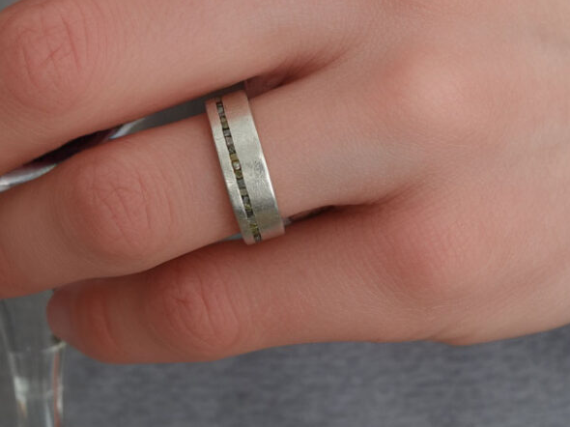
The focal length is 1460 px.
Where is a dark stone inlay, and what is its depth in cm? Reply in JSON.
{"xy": [238, 173], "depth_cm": 21.7}
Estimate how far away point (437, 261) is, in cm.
23.0
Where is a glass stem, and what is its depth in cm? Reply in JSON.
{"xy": [36, 417], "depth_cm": 25.5}
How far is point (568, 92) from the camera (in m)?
0.242
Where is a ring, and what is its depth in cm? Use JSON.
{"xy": [243, 167], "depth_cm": 21.6}
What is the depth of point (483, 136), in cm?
22.9
